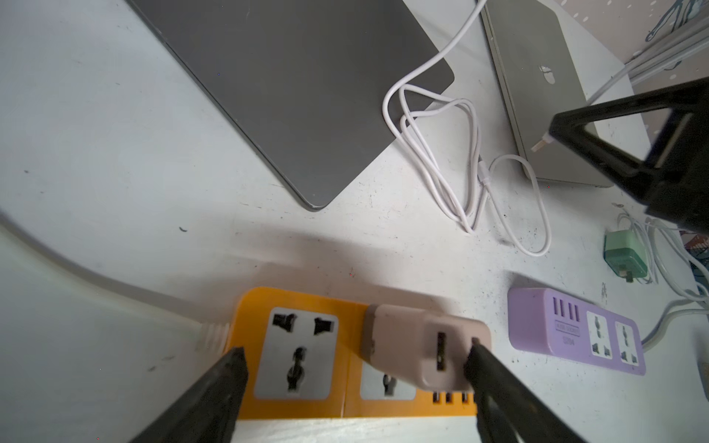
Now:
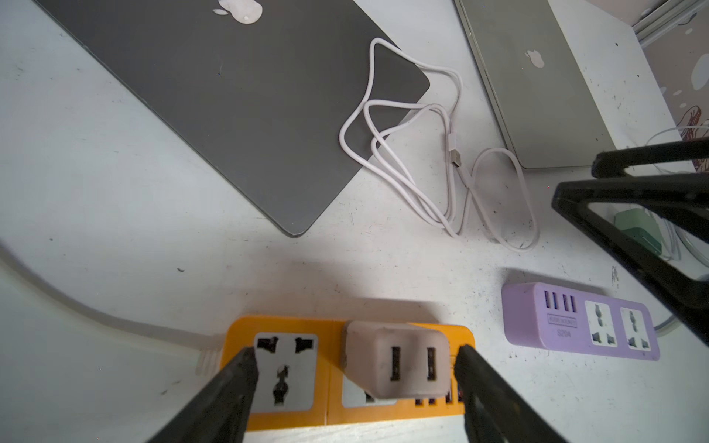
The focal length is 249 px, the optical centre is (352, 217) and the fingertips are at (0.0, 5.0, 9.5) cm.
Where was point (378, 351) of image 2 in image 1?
[423, 336]
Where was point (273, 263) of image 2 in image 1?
[287, 235]
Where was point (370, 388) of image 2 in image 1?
[409, 376]
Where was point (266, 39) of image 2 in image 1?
out of view
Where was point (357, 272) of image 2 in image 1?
[373, 257]
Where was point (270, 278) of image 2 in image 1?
[282, 252]
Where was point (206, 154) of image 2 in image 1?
[224, 103]
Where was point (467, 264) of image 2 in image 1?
[478, 263]
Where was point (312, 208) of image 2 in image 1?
[337, 180]
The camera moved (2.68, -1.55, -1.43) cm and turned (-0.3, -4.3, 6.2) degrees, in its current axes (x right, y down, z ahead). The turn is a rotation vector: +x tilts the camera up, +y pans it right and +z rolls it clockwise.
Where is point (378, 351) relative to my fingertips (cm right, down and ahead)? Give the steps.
Match in image 1: (423, 336)
Lens distortion: small
Without the rotation = (423, 336) rotated by (0.3, 4.3, -6.2) degrees = (456, 328)
Shift in x = 456 - 378 = 78 px
Pixels from centre = 456 - 352 = 104 px
Depth = (focal length × move right - pixels from centre × move ahead) / shift = (249 × 2.68 - 104 × (-1.43)) / 78 = (667.32 - (-148.72)) / 78 = 816.04 / 78 = 10.5 cm
Right of the camera ≈ 1.1 cm
Down from the camera ≈ 5.3 cm
Offset = (right, down, depth) - fingertips = (1.1, 5.3, 10.5) - (0.0, 5.0, 9.5) = (1.1, 0.3, 1.0) cm
Is that point where the fingertips would close? maybe
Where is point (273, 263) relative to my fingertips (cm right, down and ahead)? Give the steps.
Match in image 1: (287, 235)
Lens distortion: small
Without the rotation = (287, 235) rotated by (0.3, 4.3, -6.2) degrees = (309, 239)
Shift in x = 309 - 273 = 36 px
Pixels from centre = 309 - 352 = -43 px
Depth = (focal length × move right - pixels from centre × move ahead) / shift = (249 × 2.68 - (-43) × (-1.43)) / 36 = (667.32 - 61.49) / 36 = 605.83 / 36 = 16.8 cm
Right of the camera ≈ -5.4 cm
Down from the camera ≈ 2.9 cm
Offset = (right, down, depth) - fingertips = (-5.4, 2.9, 16.8) - (0.0, 5.0, 9.5) = (-5.4, -2.1, 7.3) cm
Is that point where the fingertips would close? no
